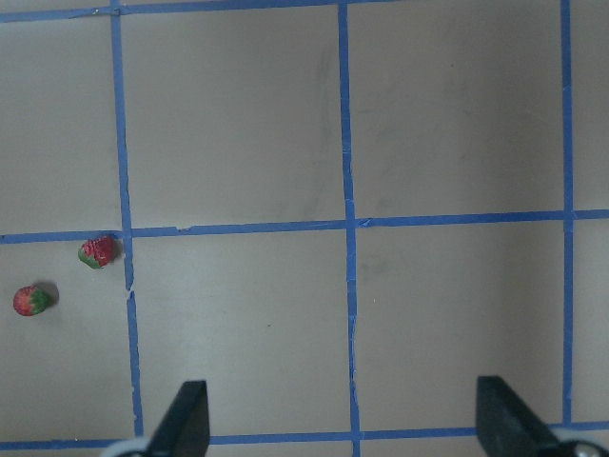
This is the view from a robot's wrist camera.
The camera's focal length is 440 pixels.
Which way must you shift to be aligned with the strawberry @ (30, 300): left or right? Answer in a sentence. That's left.
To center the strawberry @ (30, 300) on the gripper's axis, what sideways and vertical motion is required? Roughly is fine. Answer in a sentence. You'd move 12in left and 2in down.
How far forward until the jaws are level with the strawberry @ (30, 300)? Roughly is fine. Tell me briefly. 12in in the pointing direction.
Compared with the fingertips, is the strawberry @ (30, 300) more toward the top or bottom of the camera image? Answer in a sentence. The strawberry @ (30, 300) is nearer the top of the camera image than the fingertips.
